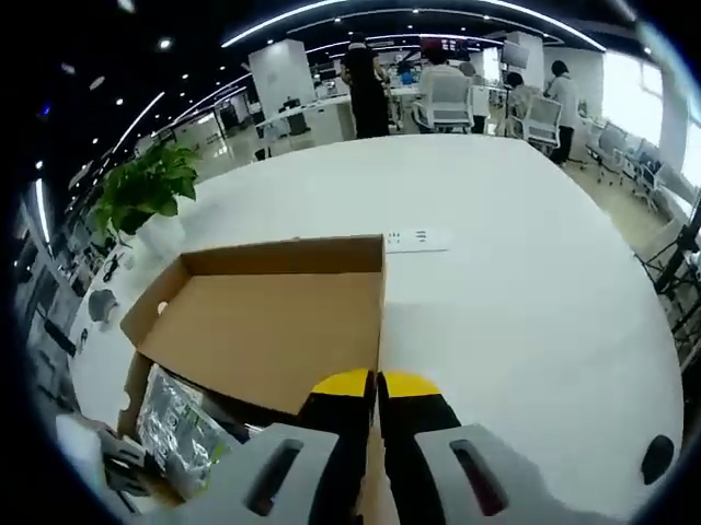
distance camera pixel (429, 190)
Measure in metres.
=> 0.43 m, roughly.
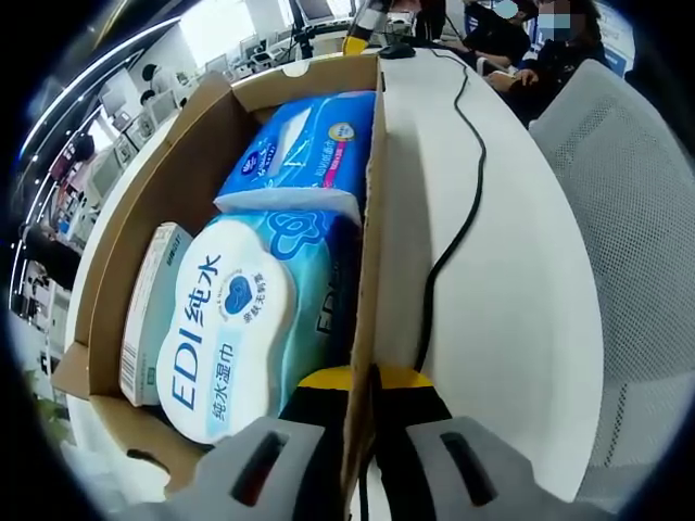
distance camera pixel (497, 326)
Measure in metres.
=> 0.12 m, roughly.
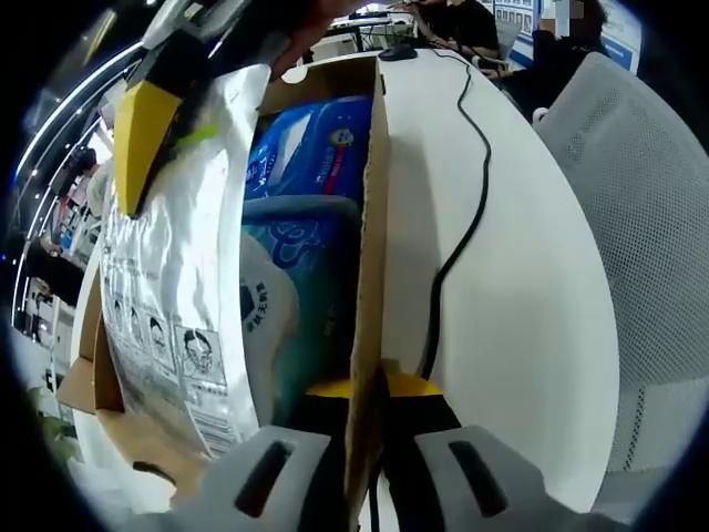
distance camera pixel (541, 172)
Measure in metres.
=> 0.16 m, roughly.
